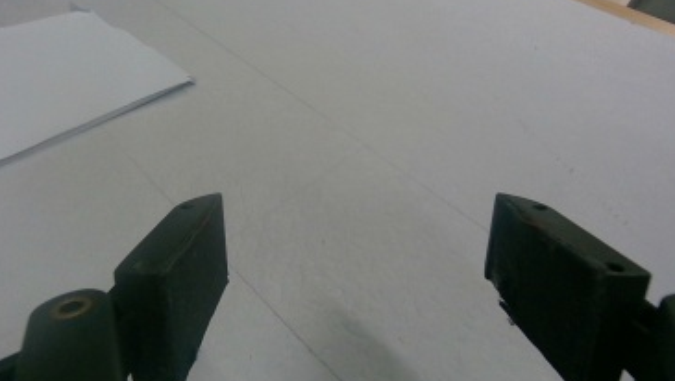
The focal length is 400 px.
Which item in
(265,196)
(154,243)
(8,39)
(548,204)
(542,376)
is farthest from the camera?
(8,39)

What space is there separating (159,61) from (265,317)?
167mm

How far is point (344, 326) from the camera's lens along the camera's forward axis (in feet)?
0.463

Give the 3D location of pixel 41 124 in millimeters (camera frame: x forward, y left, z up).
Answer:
(183, 140, 31)

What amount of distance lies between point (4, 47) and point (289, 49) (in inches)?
6.33

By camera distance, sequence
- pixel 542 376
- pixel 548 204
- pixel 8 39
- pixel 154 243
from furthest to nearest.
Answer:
1. pixel 8 39
2. pixel 548 204
3. pixel 542 376
4. pixel 154 243

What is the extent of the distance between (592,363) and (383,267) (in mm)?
92

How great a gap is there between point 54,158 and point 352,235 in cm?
13.6

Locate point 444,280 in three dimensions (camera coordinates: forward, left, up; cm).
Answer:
(16.0, -4.2, -3.5)

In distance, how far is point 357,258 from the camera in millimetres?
161

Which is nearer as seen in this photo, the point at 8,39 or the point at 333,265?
the point at 333,265

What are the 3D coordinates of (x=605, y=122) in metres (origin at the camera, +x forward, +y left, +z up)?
(0.250, -0.162, 0.041)

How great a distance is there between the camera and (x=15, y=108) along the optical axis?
7.39 inches

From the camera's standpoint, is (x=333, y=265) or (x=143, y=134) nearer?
(x=333, y=265)

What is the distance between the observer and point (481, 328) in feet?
0.486

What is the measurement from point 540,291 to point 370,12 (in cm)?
27.3

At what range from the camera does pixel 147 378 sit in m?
0.068

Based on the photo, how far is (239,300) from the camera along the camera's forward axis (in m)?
0.142

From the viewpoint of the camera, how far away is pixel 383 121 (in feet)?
0.725

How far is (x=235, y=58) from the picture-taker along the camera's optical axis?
243mm

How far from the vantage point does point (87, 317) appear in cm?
6.0

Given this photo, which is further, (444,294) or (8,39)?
(8,39)
